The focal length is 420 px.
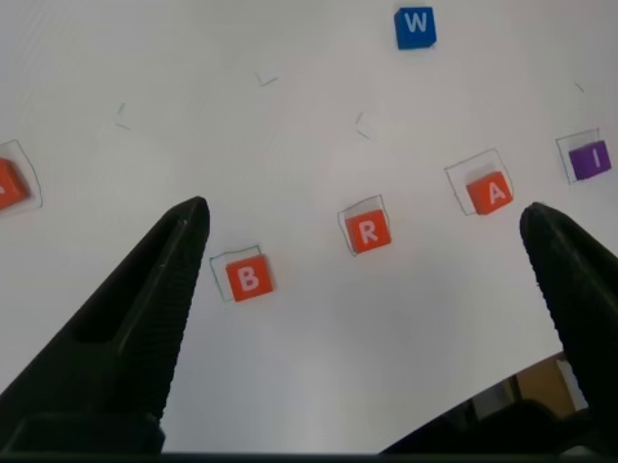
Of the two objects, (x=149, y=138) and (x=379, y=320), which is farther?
(x=379, y=320)

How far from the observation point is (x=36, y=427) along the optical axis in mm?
63

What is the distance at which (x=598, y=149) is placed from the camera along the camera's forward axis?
0.375m

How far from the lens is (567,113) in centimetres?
38.7

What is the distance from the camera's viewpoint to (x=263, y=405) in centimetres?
33.8

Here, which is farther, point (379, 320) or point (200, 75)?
point (379, 320)

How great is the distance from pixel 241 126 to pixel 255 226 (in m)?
0.080

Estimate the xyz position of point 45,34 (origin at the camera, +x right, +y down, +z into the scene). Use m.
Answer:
(-0.188, -0.142, 0.304)

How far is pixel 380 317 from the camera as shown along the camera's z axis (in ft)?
1.165

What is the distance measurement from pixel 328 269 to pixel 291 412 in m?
0.121

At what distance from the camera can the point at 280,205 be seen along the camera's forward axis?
0.337m

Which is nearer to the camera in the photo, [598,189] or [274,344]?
[274,344]

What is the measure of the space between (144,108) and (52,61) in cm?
6.9

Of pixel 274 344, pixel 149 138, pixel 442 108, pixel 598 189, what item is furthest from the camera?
pixel 598 189

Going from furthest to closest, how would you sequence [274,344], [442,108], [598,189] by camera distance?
[598,189] → [442,108] → [274,344]

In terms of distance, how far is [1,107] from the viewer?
0.300 meters

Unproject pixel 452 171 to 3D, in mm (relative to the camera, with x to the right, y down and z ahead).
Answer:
(128, -53, 365)

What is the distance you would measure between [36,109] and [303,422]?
1.027ft

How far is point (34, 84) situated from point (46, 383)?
1.010 ft

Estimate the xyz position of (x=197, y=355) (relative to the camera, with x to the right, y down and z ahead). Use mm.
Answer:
(-86, 97, 328)

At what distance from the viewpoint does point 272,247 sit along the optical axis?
0.337 metres

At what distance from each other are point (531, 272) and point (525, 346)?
71 millimetres

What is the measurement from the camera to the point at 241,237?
332 millimetres
